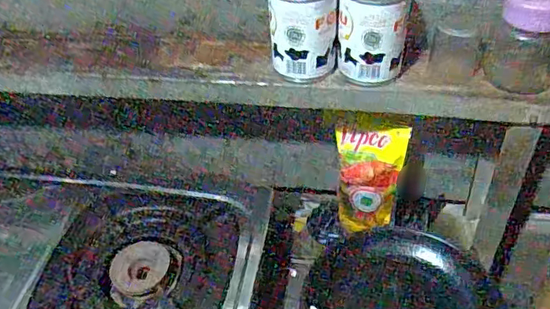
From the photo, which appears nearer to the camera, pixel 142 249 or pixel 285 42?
pixel 285 42

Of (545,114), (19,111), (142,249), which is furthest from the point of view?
(19,111)

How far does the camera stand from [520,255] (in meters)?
0.631

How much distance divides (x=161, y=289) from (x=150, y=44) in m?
0.299

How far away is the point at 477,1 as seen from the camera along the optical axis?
520mm

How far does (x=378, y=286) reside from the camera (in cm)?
66.4

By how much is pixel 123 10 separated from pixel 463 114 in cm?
42.7

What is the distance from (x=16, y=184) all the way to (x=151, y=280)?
0.270 metres

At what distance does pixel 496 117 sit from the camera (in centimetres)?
55.2

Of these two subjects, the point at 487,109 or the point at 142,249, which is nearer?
the point at 487,109

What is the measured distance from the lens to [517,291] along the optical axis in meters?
0.615

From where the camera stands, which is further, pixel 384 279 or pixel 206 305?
pixel 384 279

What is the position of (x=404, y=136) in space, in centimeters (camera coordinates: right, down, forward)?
(16.0, -2.3, 61.5)

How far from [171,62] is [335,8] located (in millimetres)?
233

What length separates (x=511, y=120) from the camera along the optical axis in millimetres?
545

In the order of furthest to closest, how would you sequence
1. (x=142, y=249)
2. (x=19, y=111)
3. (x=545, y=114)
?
(x=19, y=111)
(x=142, y=249)
(x=545, y=114)

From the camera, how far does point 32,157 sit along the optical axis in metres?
0.745

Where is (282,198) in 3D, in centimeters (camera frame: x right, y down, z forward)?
(1.1, 6.5, 74.9)

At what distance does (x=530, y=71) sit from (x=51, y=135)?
636 mm

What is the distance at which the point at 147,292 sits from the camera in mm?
591

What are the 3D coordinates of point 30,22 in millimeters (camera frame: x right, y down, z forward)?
(-310, -168, 659)

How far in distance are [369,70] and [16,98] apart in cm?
47.5

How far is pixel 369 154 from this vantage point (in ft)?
2.125
